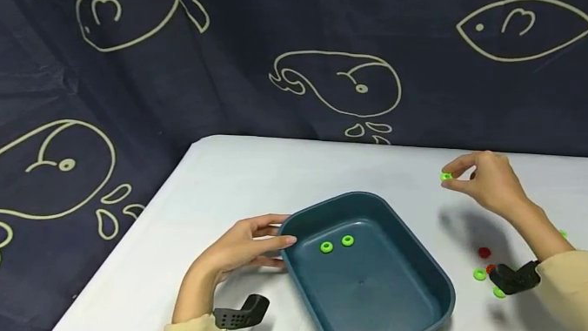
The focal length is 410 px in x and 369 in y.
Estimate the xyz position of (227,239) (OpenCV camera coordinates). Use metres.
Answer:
(-0.077, 0.099, 0.530)

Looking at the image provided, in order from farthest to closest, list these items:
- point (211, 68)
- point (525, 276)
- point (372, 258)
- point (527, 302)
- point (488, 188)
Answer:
point (211, 68) → point (372, 258) → point (527, 302) → point (488, 188) → point (525, 276)

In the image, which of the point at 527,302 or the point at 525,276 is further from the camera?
the point at 527,302

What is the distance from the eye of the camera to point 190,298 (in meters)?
0.477

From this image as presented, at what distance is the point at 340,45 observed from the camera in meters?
0.576

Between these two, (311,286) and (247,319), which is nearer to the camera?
(247,319)

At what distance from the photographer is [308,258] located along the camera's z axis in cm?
60.4

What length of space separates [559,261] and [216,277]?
371 millimetres

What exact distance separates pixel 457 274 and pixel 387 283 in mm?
99

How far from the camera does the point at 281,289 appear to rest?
582 millimetres

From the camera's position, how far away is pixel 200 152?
83.9 cm

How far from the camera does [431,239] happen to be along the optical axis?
59.1cm

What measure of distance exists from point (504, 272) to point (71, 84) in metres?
0.585

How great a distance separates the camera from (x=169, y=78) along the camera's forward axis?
757 millimetres

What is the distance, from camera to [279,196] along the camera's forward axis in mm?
725

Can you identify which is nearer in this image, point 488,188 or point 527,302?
point 488,188

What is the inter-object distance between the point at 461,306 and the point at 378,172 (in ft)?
0.973

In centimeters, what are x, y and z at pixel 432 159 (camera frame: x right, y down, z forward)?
(25.4, -1.2, 72.0)

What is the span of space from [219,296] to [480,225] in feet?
1.265

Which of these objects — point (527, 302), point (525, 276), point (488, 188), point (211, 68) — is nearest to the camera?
point (525, 276)

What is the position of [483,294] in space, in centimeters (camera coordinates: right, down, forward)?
(24.7, 19.1, 50.7)

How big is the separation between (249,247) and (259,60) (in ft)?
1.096

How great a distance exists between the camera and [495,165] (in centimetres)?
45.3
